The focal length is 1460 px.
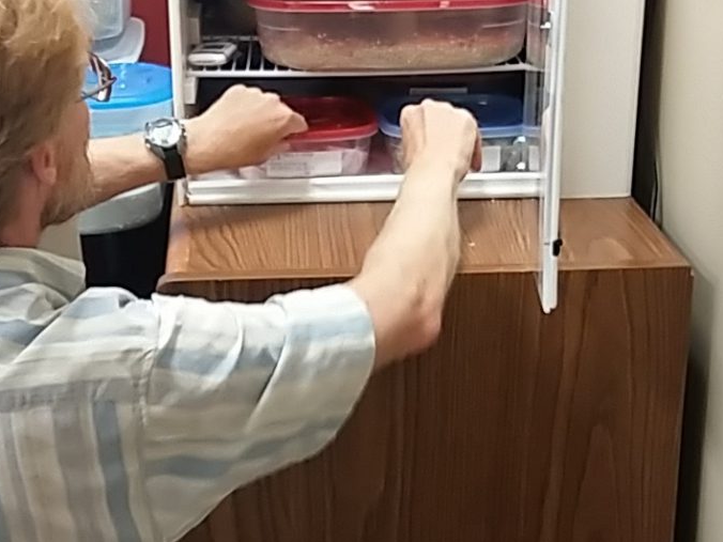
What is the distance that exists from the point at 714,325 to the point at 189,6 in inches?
25.4

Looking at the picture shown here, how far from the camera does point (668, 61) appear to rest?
1490 mm

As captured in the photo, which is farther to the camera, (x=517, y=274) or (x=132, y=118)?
(x=132, y=118)

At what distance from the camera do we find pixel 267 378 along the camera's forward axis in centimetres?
93

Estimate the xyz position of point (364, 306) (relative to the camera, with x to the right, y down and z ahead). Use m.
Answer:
(0.00, 0.02, 0.97)

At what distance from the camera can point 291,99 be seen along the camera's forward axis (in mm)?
1621

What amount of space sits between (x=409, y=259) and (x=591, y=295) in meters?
0.34

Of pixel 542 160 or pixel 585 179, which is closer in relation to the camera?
pixel 542 160

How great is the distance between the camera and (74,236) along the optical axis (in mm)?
1288

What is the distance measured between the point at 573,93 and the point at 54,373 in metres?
0.75

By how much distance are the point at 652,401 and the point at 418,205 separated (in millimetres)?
369

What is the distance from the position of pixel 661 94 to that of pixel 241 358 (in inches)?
29.5

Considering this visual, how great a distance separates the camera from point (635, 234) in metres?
1.40

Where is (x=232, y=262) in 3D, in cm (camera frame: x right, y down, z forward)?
(-12, -1, 132)

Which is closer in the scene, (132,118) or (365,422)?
(365,422)

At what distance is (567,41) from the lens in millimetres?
1435

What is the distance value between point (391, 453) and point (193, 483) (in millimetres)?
431

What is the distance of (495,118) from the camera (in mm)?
1551

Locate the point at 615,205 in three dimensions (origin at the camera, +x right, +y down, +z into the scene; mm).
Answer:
(255, -66, 1491)

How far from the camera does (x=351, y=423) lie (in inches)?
52.8

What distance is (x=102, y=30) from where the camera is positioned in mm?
1753
